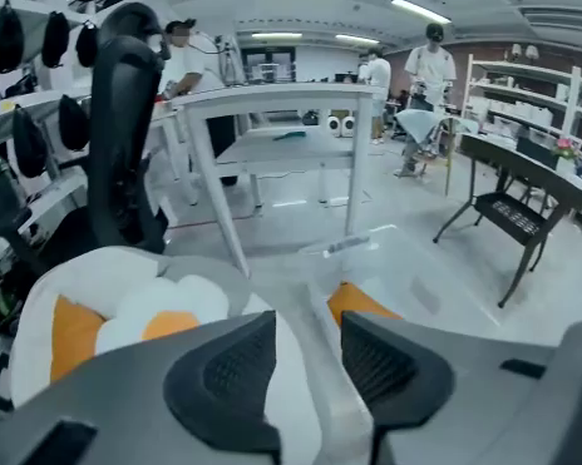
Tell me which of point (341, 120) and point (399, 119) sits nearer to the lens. point (399, 119)
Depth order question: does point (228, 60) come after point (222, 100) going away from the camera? yes
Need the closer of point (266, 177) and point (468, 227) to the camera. point (468, 227)
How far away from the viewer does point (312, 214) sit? 134 cm
